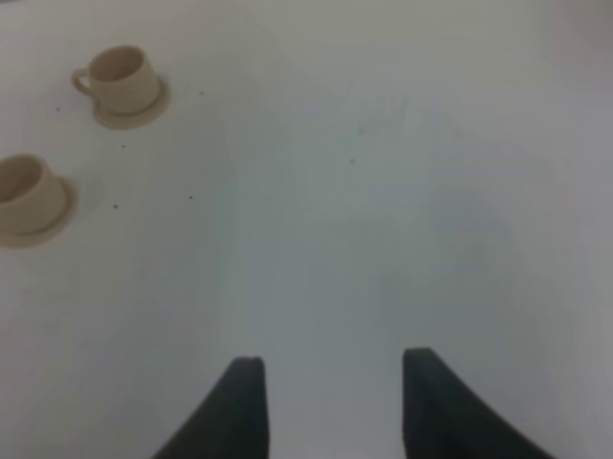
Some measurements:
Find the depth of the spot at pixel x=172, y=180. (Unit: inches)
It's about 18.6 inches away.
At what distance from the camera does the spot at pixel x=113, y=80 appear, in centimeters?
The spot at pixel x=113, y=80 sits about 52.1 centimeters away.
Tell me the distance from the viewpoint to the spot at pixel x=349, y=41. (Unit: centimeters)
Roughly 56.7 centimeters from the viewpoint.
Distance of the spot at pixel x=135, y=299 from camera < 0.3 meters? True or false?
false
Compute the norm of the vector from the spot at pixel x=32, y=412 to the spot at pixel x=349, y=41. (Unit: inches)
Around 16.4 inches.
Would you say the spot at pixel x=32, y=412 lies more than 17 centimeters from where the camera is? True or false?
true
